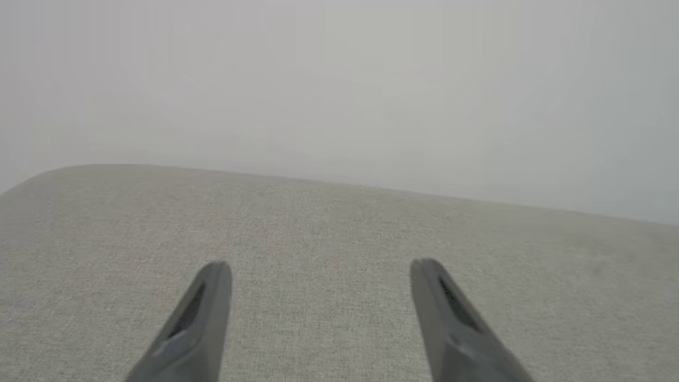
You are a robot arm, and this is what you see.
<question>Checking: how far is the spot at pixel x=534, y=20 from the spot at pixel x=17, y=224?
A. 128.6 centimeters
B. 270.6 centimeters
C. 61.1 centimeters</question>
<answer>C</answer>
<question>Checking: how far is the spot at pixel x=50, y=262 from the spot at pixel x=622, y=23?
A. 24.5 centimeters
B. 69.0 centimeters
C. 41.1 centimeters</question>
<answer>B</answer>
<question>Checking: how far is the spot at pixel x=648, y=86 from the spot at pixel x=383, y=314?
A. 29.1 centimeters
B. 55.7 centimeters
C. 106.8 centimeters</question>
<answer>B</answer>
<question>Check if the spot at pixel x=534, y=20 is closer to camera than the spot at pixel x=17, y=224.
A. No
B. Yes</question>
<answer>A</answer>
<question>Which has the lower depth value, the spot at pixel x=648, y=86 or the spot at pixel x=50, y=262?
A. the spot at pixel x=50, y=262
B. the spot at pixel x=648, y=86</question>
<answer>A</answer>
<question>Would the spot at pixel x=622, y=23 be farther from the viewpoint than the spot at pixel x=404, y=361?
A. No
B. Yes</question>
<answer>B</answer>
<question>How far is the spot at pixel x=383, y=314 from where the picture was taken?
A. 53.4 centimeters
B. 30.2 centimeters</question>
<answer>B</answer>
